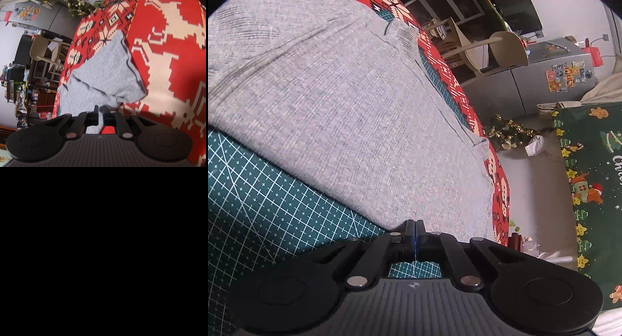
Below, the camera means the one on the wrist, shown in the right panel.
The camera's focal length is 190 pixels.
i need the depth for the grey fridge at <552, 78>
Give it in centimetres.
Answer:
around 112.0 centimetres
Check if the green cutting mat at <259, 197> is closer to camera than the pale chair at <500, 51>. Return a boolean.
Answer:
true
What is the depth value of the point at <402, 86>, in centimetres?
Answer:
around 19.2 centimetres
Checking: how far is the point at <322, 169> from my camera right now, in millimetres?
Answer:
around 113 millimetres
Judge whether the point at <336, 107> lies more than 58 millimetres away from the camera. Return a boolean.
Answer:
true
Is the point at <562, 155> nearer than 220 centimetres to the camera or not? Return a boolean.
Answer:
true
